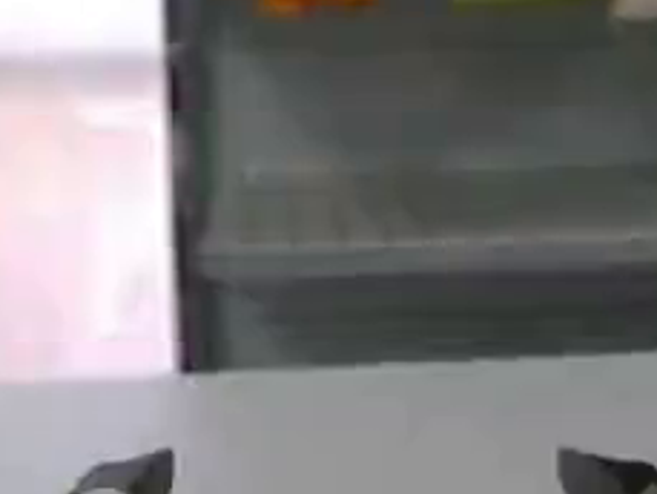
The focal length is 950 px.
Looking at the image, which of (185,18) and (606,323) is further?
(606,323)

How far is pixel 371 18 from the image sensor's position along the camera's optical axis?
4.836 feet

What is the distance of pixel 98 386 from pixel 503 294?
1.083 meters

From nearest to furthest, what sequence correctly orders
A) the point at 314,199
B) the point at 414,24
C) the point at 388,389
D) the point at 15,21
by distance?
the point at 388,389, the point at 314,199, the point at 414,24, the point at 15,21

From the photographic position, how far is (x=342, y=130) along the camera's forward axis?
1512 mm

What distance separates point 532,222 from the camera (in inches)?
48.22

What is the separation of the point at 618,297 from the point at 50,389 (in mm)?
1212

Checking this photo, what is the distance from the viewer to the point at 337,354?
1.571m

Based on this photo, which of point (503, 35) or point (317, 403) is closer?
point (317, 403)

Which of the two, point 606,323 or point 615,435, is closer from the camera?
point 615,435

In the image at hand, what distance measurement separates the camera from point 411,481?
0.462m

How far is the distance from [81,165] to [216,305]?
0.415 m

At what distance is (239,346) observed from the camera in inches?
61.25

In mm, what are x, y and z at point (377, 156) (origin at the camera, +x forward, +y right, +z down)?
(1528, 77, -146)

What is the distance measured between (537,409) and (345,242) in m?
0.608

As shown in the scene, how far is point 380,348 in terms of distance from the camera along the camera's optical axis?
5.170 feet

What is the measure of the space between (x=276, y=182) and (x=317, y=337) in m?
0.272

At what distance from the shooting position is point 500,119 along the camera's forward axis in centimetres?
153.0

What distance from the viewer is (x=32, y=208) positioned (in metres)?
1.741

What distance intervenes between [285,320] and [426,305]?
0.232m

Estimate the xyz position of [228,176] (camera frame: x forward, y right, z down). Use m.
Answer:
(1.497, -0.160, -0.111)

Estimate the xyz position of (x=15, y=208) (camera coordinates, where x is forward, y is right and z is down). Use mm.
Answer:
(1739, -579, -72)

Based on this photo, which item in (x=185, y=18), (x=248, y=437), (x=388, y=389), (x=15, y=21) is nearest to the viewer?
(x=248, y=437)
